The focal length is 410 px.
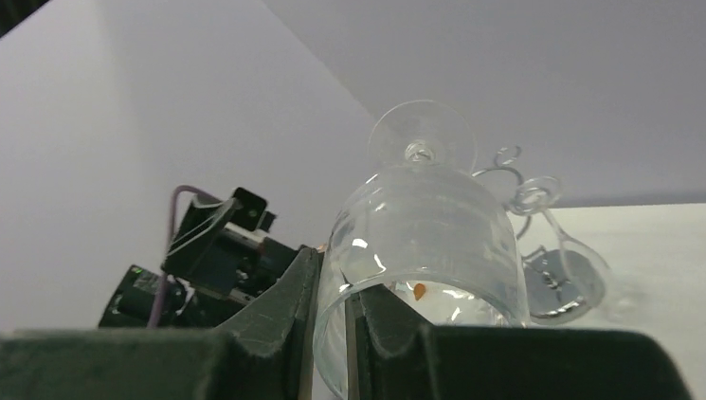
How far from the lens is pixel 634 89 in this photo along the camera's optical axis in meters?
0.574

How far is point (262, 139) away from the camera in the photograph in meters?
0.865

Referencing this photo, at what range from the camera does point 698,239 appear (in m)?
0.603

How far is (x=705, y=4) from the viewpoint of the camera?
17.95 inches

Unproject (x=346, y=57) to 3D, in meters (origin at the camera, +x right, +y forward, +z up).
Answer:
(-0.015, 0.887, 0.306)

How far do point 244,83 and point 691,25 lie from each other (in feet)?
2.350

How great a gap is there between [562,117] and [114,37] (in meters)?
0.799

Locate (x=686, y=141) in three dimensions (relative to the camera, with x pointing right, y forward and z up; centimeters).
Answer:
(46.9, 58.9, 8.2)

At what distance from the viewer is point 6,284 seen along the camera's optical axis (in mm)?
643

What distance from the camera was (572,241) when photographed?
57.0 cm

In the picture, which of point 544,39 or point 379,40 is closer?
point 544,39

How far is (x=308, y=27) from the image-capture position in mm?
885

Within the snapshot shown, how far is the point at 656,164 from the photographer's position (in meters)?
0.646

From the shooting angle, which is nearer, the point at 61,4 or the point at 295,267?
the point at 295,267

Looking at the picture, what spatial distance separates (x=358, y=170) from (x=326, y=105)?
166 mm

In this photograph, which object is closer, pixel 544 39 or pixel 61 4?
pixel 544 39

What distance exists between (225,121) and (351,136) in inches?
11.46
